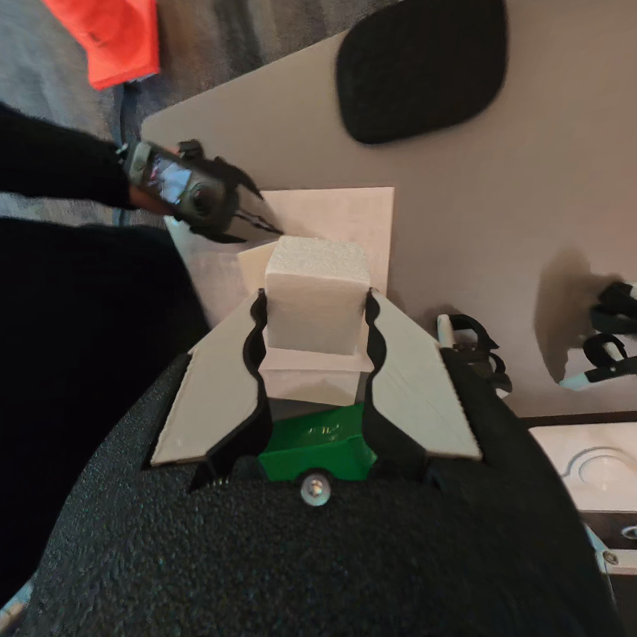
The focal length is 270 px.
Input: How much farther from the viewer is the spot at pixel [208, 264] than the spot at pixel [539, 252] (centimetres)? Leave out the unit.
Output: 7.1
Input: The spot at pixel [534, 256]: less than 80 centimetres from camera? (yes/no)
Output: yes
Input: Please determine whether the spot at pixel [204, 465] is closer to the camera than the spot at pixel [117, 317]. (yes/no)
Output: yes
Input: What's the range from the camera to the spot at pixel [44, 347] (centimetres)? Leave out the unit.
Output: 23.9
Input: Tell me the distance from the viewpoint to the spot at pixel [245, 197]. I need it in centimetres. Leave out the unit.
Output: 32.4
